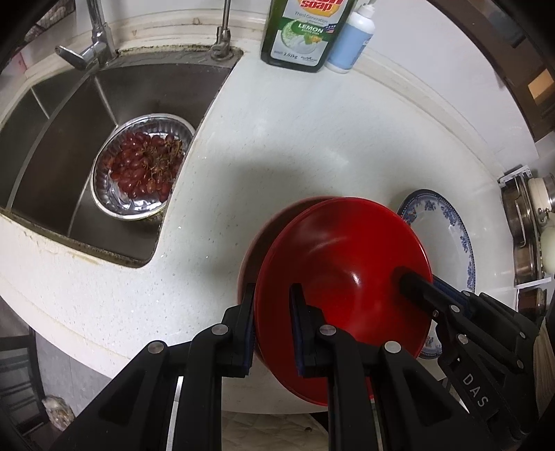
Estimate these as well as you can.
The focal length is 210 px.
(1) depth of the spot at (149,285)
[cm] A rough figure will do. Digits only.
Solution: 16
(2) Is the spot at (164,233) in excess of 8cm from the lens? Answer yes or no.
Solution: yes
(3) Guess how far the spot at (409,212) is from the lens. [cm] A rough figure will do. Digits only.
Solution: 21
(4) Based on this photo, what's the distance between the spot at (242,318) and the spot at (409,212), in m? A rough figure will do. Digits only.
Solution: 0.22
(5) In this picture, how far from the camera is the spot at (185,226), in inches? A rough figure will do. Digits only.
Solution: 7
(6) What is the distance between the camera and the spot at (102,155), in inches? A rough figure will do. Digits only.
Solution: 12
